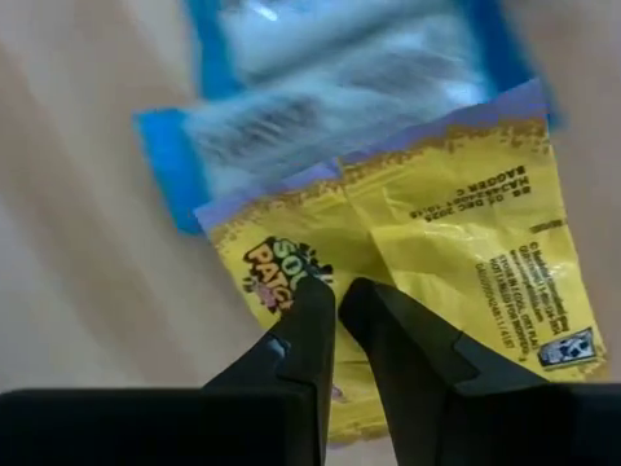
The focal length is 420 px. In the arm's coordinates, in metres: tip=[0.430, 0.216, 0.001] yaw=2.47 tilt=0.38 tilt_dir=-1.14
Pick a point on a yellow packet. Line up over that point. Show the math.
Yellow packet: at (453, 188)
Where the gripper would land: (360, 302)
Gap right in the image ≈ 0.021 m
Gap up in the image ≈ 0.031 m
Image right, in the arm's axes = (cos(yaw), sin(yaw)) = (cos(2.47), sin(2.47)) = (-0.783, 0.622)
Image up, in the arm's axes = (-sin(yaw), cos(yaw)) = (-0.622, -0.783)
Move = gap right · image right + gap up · image up = 0.021 · (-0.783, 0.622) + 0.031 · (-0.622, -0.783) = (-0.036, -0.011) m
Goal = tip + move = (0.430, 0.216) + (-0.036, -0.011) = (0.394, 0.205) m
Length of the move = √((-0.036)² + (-0.011)²) = 0.038 m
Lined up already (within 0.02 m)? 0.038 ≥ 0.02, so no
